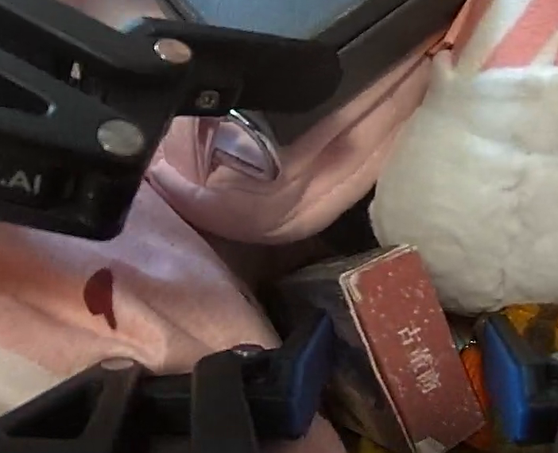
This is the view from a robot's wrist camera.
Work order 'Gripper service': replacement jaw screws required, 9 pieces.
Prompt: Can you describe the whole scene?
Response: Black mechanical arms reach in from the upper left and lower left, and blue gripper tips sit near the bottom of the view. Between the tips is a reddish box with pale East Asian characters on it. Around it are smooth pink material with a metal ring, a fluffy white object and some orange and yellow items.

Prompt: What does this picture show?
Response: A robot gripper with blue-tipped jaws is positioned around a small reddish box, with pink material and a fluffy white object nearby.

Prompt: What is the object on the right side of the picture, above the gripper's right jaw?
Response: A fluffy white plush-like object

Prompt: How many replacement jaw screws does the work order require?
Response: The work order requires 9 pieces.

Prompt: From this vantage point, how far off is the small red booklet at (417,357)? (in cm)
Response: Measured from the camera, the small red booklet at (417,357) is 12.4 centimetres away.

